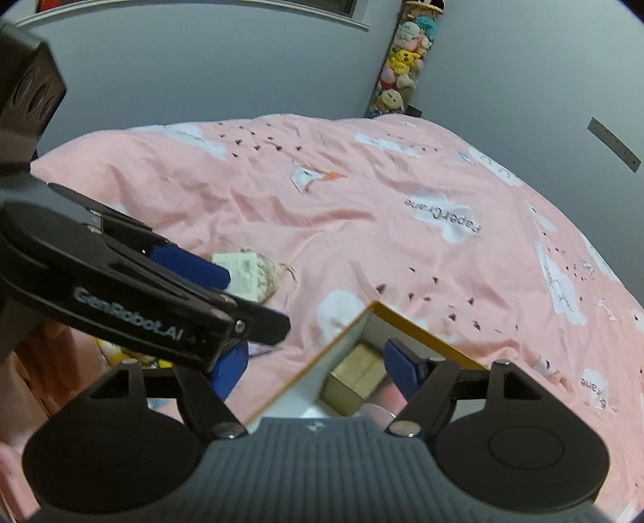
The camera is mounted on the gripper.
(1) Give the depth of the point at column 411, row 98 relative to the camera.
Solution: 74.9 in
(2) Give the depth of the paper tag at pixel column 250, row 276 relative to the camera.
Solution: 14.2 in
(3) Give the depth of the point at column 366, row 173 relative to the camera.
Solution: 25.8 in
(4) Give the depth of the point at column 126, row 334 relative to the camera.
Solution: 3.0 in
